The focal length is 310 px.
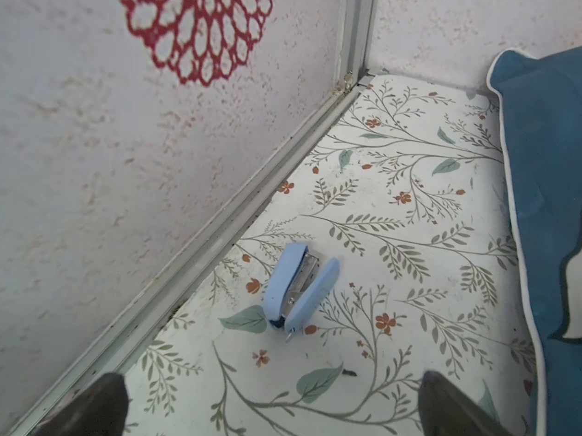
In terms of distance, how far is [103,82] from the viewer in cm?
19.1

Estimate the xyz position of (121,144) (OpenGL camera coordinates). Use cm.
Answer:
(-12.2, 4.9, -21.9)

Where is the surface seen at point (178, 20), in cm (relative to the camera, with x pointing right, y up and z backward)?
(-8.1, 13.4, -22.1)

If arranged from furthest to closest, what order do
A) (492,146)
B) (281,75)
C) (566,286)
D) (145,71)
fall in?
(281,75), (492,146), (145,71), (566,286)

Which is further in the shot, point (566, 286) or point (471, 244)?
point (471, 244)

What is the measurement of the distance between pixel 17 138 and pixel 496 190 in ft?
1.135

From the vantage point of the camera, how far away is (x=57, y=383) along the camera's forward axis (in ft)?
0.807

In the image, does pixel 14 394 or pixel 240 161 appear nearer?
pixel 14 394

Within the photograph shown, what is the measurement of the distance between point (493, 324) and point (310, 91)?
322mm

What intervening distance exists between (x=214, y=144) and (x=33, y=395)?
0.241m

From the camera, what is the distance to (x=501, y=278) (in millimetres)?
225

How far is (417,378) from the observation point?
7.56 inches

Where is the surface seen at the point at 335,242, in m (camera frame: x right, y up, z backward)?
(0.036, -0.019, -0.257)

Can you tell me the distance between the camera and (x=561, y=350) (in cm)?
16.0

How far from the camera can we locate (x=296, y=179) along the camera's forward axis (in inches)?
12.04

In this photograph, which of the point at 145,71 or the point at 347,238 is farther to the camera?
the point at 347,238

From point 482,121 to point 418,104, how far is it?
6.8cm

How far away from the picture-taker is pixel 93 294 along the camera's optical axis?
251 mm

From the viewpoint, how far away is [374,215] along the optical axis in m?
0.270

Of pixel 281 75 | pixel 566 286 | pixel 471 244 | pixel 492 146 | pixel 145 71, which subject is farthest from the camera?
pixel 281 75

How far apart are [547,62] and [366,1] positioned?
0.703ft

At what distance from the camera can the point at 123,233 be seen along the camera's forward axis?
25.4 centimetres

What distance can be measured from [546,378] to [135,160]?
285mm
